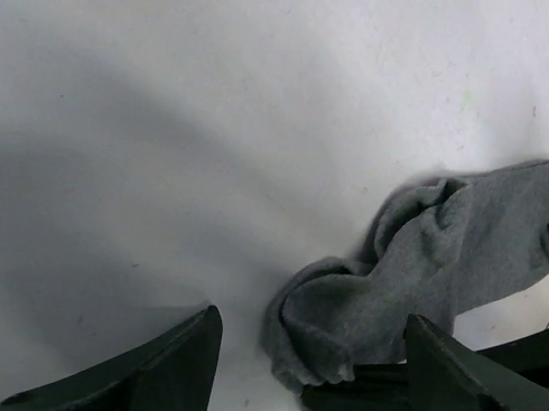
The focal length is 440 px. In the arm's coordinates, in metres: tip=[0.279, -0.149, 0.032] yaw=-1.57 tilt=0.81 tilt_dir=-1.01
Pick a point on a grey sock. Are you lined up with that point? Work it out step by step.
Grey sock: at (461, 243)
Going straight down, the gripper lands at: (271, 292)
Offset right in the picture ≈ 0.094 m
Offset up in the picture ≈ -0.001 m
Picture right, in the arm's axes = (cos(yaw), sin(yaw)) = (cos(-1.57), sin(-1.57)) = (0.001, -1.000)
Picture up, in the arm's axes = (-sin(yaw), cos(yaw)) = (1.000, 0.001)
Move = offset right × picture right + offset up × picture up = 0.094 × (0.001, -1.000) + (-0.001) × (1.000, 0.001) = (-0.001, -0.094) m
Goal = tip + move = (0.279, -0.149) + (-0.001, -0.094) = (0.278, -0.243) m
Length of the move = √((-0.001)² + (-0.094)²) = 0.094 m
Lined up (within 0.02 m)? 0.094 ≥ 0.02, so no
